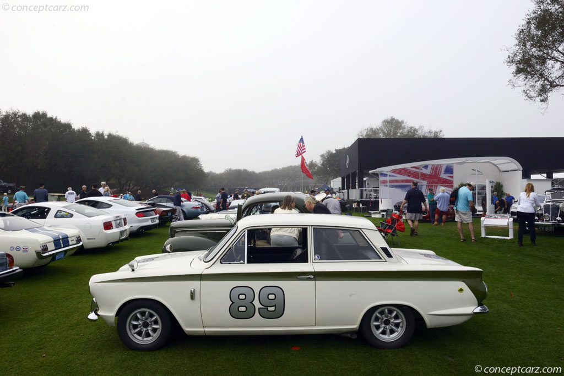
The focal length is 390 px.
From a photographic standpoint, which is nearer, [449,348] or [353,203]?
[449,348]

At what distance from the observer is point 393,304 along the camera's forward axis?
4.08 meters

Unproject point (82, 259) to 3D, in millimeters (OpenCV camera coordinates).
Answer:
(-4902, 1758, 9578)

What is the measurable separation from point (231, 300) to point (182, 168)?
208 feet

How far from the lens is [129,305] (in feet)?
13.5

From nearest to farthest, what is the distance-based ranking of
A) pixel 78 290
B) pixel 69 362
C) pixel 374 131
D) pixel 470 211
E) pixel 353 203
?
pixel 69 362 → pixel 78 290 → pixel 470 211 → pixel 353 203 → pixel 374 131

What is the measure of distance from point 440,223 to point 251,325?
15.7 metres

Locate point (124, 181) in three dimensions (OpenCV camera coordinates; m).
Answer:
(-22.41, -0.94, 55.59)

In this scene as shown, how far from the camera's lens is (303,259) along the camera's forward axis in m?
4.20

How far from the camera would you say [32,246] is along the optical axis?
6918 millimetres

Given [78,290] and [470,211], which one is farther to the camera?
[470,211]

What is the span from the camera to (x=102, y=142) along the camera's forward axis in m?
47.8

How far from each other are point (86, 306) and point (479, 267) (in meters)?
7.37

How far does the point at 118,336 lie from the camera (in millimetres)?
4707

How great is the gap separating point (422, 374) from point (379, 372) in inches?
15.4

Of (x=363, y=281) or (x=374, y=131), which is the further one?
(x=374, y=131)

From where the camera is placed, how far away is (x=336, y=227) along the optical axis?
4289mm

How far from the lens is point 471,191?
11555 millimetres

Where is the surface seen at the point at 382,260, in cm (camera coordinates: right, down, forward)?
(109, 79, 423)

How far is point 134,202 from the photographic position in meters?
15.2

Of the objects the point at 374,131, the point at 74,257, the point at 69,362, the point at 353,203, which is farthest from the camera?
the point at 374,131

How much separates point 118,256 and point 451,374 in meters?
8.49

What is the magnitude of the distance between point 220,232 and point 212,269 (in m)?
4.01
